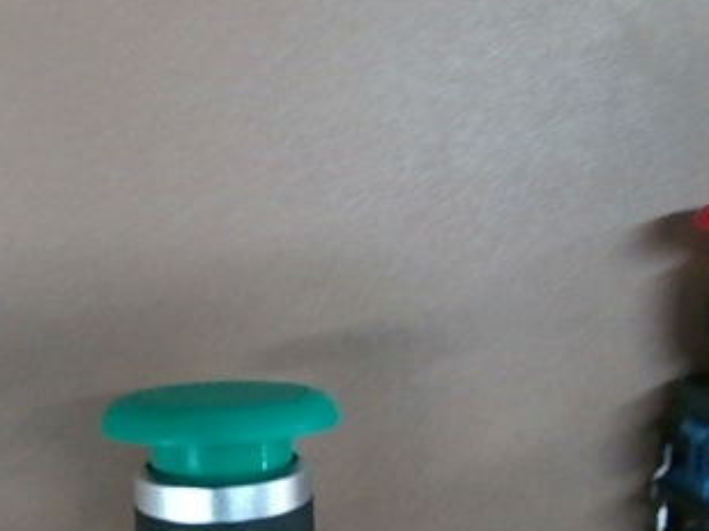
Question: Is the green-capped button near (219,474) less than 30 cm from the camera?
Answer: Yes

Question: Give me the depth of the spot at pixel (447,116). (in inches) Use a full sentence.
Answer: From where the picture was taken, the spot at pixel (447,116) is about 7.5 in away.

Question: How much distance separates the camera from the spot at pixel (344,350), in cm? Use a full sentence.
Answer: The range from the camera to the spot at pixel (344,350) is 18.9 cm.

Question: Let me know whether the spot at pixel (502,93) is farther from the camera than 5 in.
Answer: Yes

